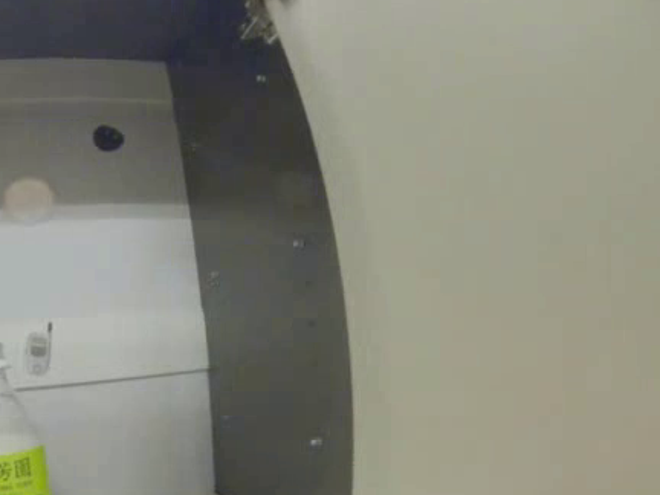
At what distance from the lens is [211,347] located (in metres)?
0.53

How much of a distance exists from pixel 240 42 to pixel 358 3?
18.1cm

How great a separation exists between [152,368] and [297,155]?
1.037 feet

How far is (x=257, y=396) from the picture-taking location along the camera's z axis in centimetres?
44.0

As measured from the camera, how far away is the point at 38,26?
0.45 m

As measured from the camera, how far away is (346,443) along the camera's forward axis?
0.33 meters

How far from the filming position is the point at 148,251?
0.54 meters

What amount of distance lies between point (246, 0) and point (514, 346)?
378 millimetres

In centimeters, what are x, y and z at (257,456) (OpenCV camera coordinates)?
(-5.8, 22.5, 43.1)

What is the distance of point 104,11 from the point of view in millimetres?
464

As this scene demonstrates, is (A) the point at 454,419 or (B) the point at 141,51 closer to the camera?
(A) the point at 454,419

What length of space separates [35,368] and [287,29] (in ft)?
1.48

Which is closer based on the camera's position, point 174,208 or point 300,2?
point 300,2

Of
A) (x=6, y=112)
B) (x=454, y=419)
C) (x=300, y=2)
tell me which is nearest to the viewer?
(x=454, y=419)

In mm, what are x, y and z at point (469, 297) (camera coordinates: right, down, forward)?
(77, 25, 256)

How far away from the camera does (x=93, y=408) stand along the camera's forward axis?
0.45m

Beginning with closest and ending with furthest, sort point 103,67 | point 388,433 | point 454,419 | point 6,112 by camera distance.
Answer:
point 454,419
point 388,433
point 6,112
point 103,67

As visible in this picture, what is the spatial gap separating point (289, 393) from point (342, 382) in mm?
75

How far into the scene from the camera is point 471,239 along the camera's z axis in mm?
256

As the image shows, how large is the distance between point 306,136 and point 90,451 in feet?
1.38

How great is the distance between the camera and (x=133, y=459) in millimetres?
461

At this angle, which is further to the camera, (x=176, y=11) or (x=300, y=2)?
(x=176, y=11)

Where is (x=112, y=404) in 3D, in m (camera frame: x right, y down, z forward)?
(-0.229, 0.194, 0.463)
